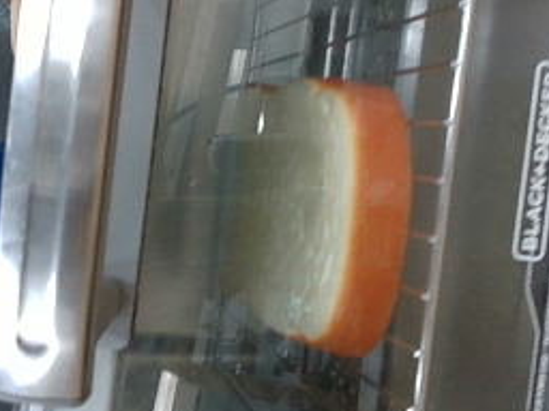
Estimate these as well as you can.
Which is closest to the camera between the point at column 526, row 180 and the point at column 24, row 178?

the point at column 24, row 178

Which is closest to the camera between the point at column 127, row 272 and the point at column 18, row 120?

the point at column 18, row 120

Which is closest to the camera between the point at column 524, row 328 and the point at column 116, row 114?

the point at column 116, row 114

